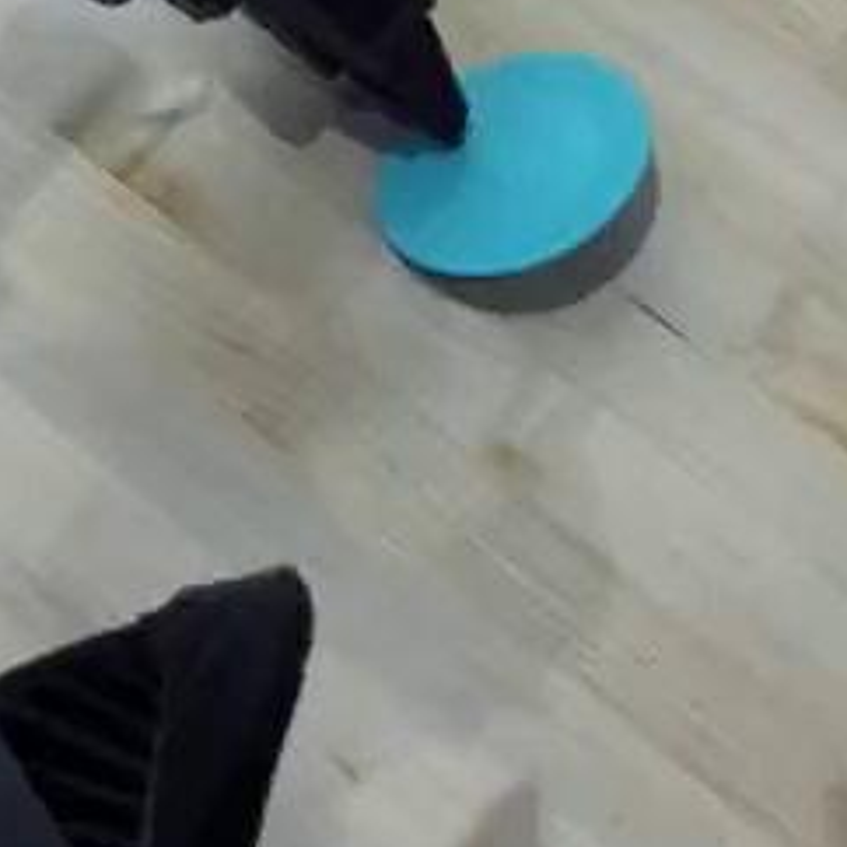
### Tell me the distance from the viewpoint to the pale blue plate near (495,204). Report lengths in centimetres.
I'd estimate 49.8 centimetres.

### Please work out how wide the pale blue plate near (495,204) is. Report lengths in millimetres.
112 millimetres

